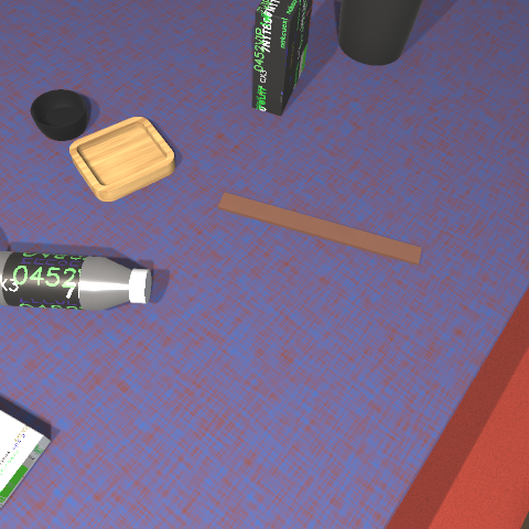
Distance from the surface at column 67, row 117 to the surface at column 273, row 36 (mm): 241 millimeters
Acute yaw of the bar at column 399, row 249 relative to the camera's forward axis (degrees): 77°
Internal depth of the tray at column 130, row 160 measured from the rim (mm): 10 millimeters
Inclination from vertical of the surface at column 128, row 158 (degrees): 90°
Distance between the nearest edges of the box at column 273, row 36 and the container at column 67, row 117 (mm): 178 millimeters
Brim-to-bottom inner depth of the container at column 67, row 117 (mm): 21 millimeters
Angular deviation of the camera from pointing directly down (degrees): 31°
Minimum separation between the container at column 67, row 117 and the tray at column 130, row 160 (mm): 16 millimeters
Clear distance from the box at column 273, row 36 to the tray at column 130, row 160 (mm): 115 millimeters
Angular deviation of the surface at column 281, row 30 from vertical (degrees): 0°
